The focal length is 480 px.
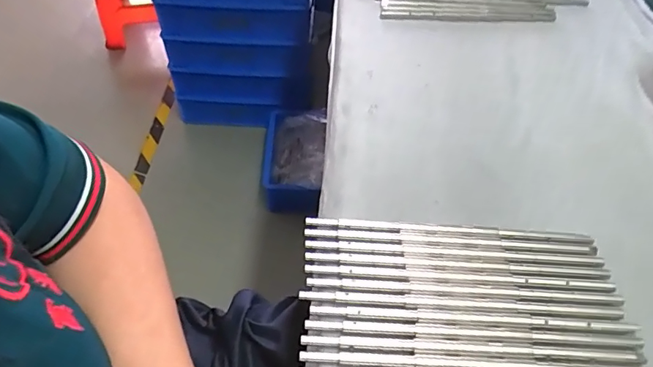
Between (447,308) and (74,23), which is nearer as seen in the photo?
(447,308)

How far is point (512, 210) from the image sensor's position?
36.5 centimetres

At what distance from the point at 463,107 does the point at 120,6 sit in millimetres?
1566

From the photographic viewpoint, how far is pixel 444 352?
0.29 m

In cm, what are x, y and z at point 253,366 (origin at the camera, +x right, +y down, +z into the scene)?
(-5.9, 15.0, 38.8)

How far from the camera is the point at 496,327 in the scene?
30.2 cm

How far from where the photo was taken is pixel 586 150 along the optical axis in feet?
1.38

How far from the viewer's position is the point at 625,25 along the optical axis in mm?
577

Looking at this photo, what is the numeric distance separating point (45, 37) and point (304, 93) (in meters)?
1.26

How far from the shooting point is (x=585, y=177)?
39.4 cm

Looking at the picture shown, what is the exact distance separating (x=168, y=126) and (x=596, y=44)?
1233 mm

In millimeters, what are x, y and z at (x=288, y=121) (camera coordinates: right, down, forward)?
(-107, -175, 1345)

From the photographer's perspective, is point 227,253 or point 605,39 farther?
point 227,253

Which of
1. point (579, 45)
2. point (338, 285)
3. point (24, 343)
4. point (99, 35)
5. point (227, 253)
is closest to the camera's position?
point (24, 343)

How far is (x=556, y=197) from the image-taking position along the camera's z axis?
37.7 cm

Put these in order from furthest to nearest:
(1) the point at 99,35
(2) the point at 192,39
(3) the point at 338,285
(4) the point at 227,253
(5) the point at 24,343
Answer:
(1) the point at 99,35 > (4) the point at 227,253 > (2) the point at 192,39 > (3) the point at 338,285 > (5) the point at 24,343

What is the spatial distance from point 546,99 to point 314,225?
0.28 meters

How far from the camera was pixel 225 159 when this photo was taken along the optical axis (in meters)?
1.41

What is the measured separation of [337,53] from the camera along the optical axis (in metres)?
0.51

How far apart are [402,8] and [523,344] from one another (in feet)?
1.37

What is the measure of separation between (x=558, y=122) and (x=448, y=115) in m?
0.10

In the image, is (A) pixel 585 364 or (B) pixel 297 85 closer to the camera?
(A) pixel 585 364

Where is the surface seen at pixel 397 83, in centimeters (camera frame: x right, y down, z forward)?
(7.1, -10.0, 47.8)
